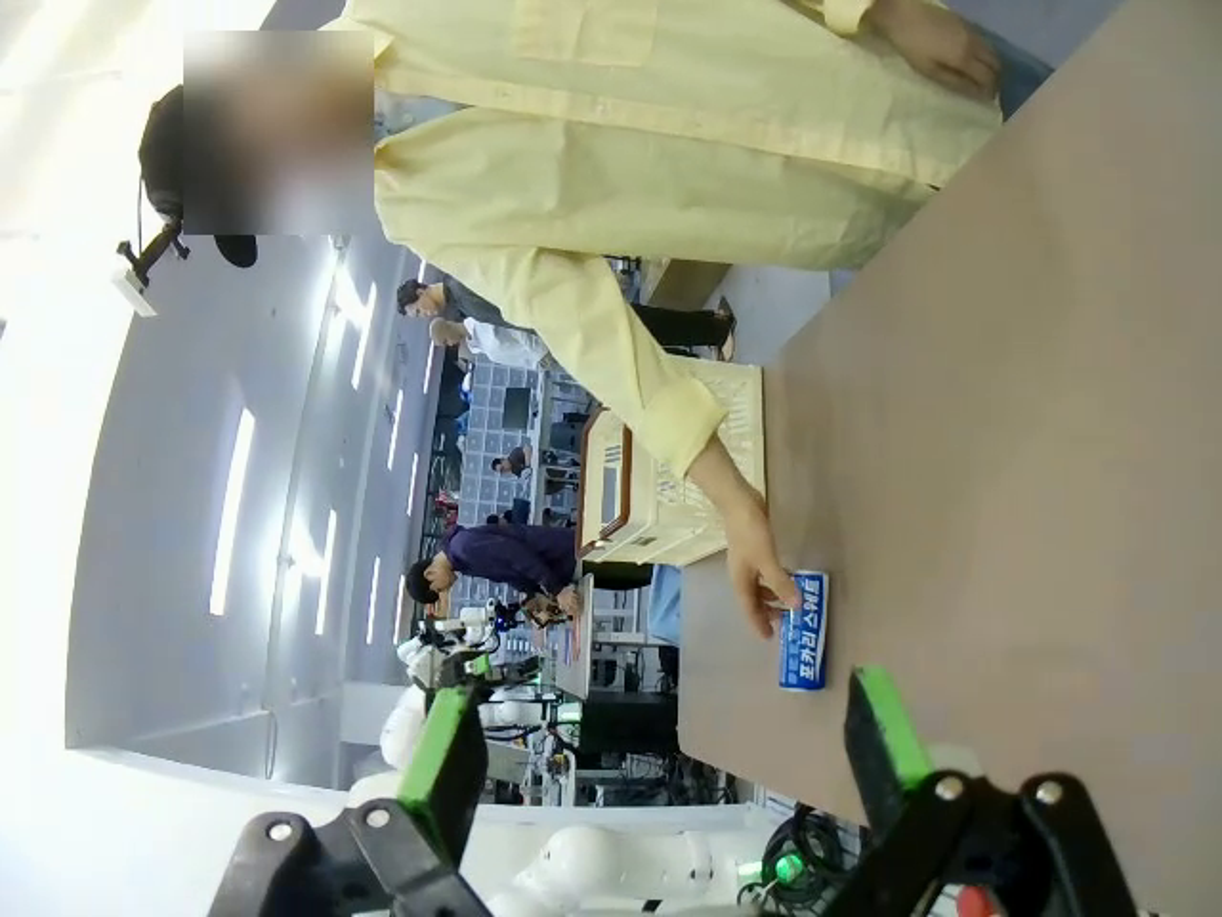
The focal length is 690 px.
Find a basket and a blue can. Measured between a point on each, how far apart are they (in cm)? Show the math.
Basket: pixel (642, 514), depth ≈ 92.0 cm
Blue can: pixel (804, 629), depth ≈ 74.2 cm
Difference across the image ≈ 21.0 cm
Depth difference = 92.0 − 74.2 = 17.8 cm
Distance = √(difference across the image² + depth difference²) = √(21.0² + 17.8²) = 27.5 cm
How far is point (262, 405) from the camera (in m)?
3.32
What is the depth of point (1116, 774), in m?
0.34
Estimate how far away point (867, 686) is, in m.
0.12
